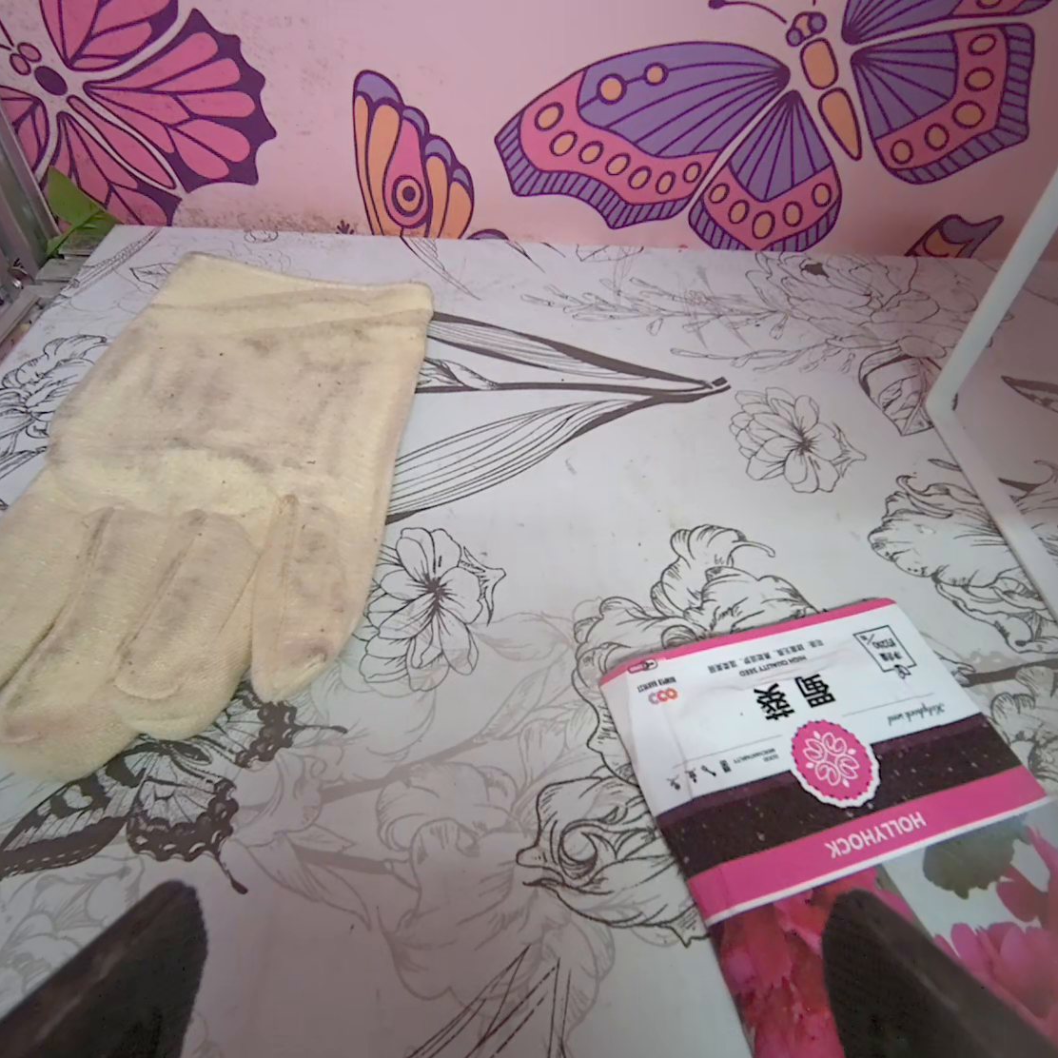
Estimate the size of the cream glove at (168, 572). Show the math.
Actual size ≈ 24.5 cm
Opposite edges: (22, 773), (377, 286)
Size in pixels = √((377 - 22)² + (773 - 286)²) = 603 px
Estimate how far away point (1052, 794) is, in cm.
18.6
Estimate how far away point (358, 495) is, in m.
0.238
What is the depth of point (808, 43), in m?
0.344
